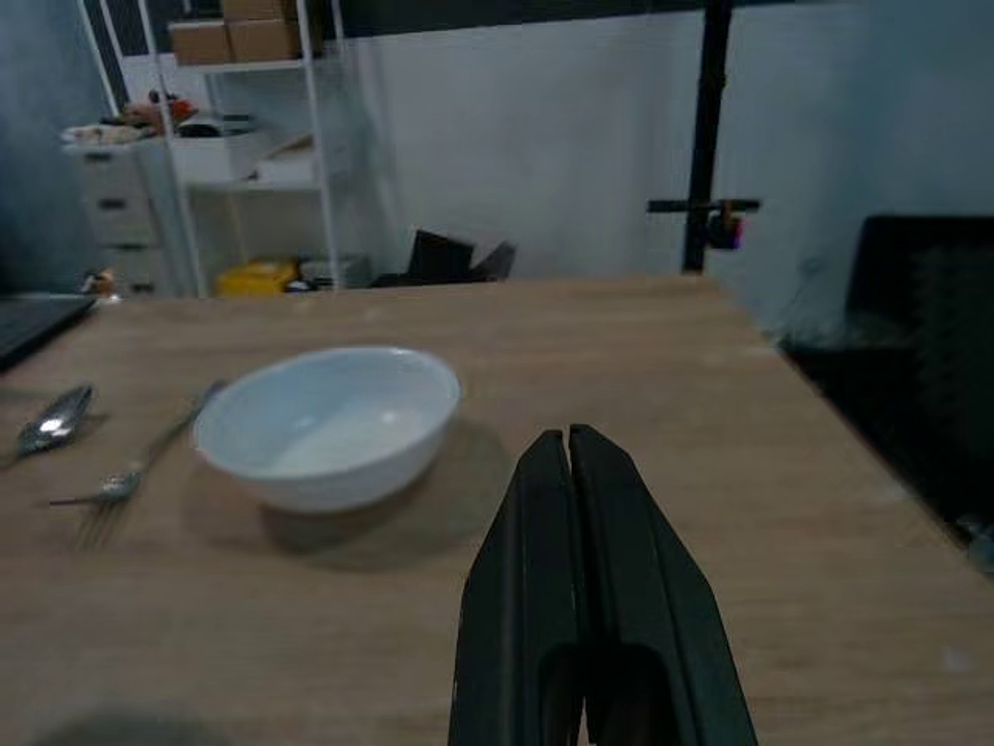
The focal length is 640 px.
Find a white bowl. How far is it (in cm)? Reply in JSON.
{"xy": [328, 425], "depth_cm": 41.7}
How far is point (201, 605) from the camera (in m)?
0.300
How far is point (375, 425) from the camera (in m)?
0.411
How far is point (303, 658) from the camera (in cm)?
27.0
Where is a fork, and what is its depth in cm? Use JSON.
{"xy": [132, 474], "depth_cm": 40.1}
